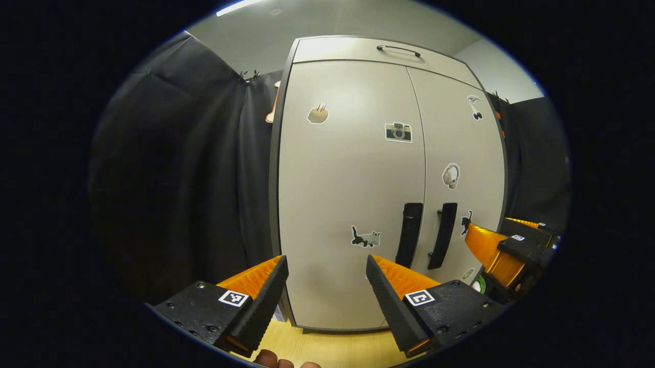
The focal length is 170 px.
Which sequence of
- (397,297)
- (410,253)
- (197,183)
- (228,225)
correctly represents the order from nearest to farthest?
1. (397,297)
2. (410,253)
3. (197,183)
4. (228,225)

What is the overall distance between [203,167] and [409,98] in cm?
67.5

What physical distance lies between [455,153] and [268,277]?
1.070 ft

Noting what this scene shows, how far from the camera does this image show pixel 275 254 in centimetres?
25.5

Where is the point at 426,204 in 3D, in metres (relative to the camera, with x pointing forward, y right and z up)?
(0.231, 0.162, -0.034)

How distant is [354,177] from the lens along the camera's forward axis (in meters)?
0.24

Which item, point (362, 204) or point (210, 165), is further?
point (210, 165)

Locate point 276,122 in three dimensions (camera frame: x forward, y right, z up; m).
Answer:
(0.243, -0.083, 0.120)

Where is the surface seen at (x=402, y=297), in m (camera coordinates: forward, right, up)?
(0.067, 0.045, -0.075)

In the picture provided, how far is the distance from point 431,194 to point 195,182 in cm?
67.8

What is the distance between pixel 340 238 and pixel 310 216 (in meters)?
0.06

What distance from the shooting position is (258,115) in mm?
667

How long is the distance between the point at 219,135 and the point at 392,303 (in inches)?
30.19

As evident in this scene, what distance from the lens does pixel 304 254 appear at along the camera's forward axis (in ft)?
0.84

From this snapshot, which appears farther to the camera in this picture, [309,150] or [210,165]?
[210,165]

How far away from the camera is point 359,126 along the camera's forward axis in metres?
0.24

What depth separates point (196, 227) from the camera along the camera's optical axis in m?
0.45

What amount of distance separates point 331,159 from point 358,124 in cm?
7.9

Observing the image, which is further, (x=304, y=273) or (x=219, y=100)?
(x=219, y=100)

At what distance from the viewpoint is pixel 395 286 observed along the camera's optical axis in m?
0.08

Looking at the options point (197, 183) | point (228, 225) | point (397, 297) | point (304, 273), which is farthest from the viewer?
point (228, 225)

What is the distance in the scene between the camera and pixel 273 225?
0.822ft

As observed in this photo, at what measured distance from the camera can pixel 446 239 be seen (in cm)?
19.0
